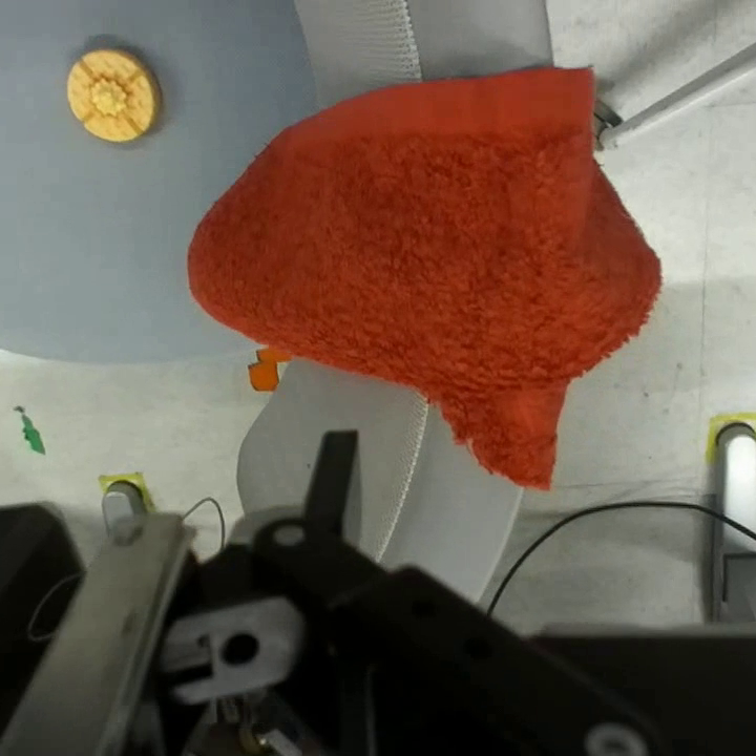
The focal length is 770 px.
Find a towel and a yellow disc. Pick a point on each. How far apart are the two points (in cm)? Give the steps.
Towel: pixel (420, 250), depth ~ 26.0 cm
Yellow disc: pixel (112, 82), depth ~ 62.6 cm
Offset across the image ~ 32.4 cm
Depth offset = 62.6 - 26.0 = 36.6 cm
Distance = sqrt(offset across the image**2 + depth offset**2) = sqrt(32.4**2 + 36.6**2) = 48.9 cm
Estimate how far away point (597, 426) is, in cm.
127.1
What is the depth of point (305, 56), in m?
0.647
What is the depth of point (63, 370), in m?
1.270
